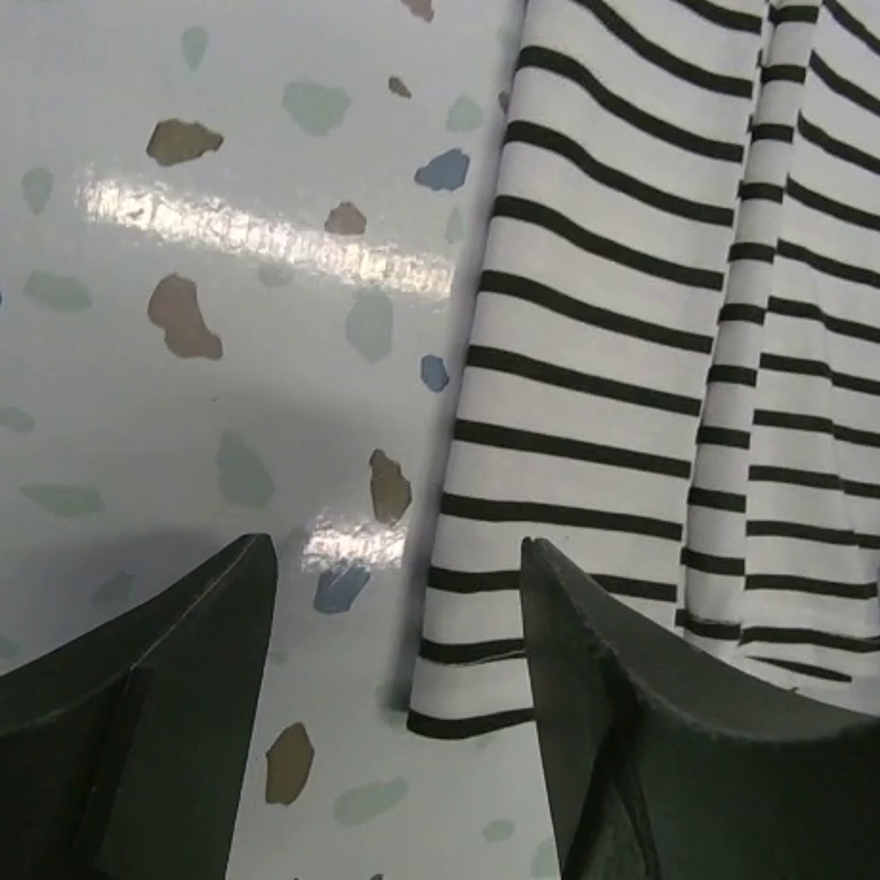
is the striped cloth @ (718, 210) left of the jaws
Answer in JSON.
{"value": false}

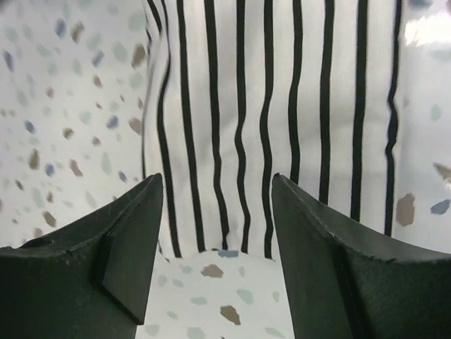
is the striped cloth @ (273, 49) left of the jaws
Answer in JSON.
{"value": false}

